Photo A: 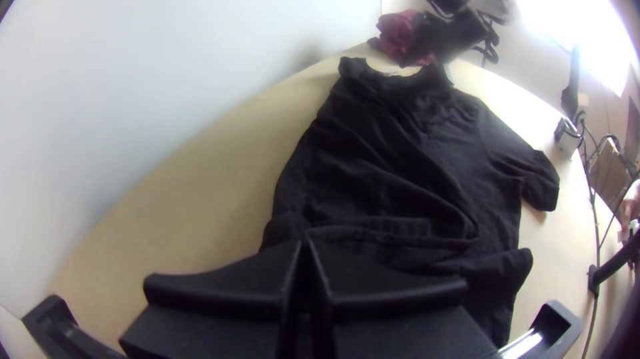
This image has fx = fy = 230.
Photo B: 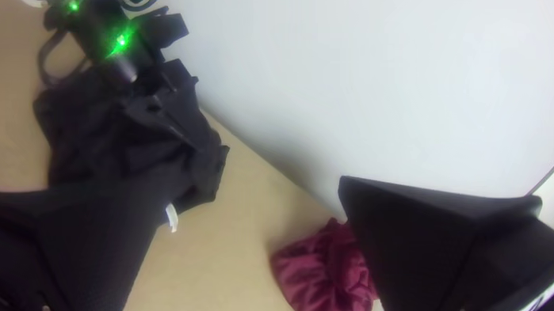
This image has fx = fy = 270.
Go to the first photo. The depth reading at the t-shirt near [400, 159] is 26.6 centimetres.
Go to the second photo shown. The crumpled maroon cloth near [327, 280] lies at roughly 39.5 centimetres from the camera.
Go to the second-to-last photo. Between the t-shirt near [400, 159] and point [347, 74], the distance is 23.9 centimetres.
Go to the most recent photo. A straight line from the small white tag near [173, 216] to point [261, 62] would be 37.8 centimetres long.
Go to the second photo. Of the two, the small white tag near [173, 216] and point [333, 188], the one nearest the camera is the small white tag near [173, 216].
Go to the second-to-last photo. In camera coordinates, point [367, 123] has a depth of 31.6 centimetres.
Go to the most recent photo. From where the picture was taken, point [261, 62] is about 56.7 centimetres away.
